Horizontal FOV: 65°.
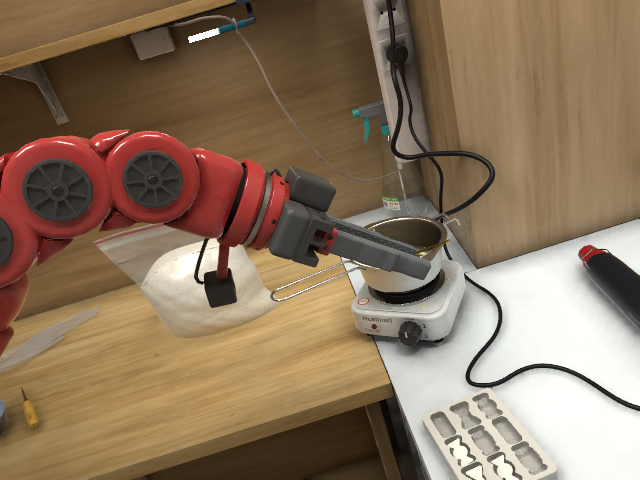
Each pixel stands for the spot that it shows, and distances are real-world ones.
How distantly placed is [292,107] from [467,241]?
427mm

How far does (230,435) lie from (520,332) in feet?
1.31

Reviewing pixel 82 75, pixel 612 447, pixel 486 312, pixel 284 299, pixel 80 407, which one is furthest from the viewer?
pixel 82 75

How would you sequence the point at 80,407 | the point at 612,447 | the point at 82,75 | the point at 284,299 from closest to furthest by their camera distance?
the point at 612,447
the point at 284,299
the point at 80,407
the point at 82,75

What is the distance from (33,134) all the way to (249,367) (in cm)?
60.8

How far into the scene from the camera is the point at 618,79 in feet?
2.31

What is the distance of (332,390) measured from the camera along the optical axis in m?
0.66

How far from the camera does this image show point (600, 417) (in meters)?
0.52

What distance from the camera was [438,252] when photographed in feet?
2.18

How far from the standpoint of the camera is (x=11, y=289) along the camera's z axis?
334 mm

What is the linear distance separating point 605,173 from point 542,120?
0.486 feet

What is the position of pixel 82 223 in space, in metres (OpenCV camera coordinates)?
(-0.155, -0.011, 0.326)

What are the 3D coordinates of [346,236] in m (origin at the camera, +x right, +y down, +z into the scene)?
(0.022, -0.003, 0.405)

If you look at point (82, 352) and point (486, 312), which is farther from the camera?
point (82, 352)

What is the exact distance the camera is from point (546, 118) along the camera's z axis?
71.3cm

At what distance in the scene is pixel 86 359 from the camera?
0.88 metres

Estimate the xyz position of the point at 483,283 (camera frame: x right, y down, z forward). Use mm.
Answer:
(252, 67, 769)

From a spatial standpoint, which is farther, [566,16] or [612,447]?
[566,16]

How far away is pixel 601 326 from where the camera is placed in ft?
2.07

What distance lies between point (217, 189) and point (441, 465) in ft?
1.23

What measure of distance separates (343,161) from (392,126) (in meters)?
0.19

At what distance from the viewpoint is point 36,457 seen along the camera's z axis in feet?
2.27

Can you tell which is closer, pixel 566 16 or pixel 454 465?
pixel 454 465
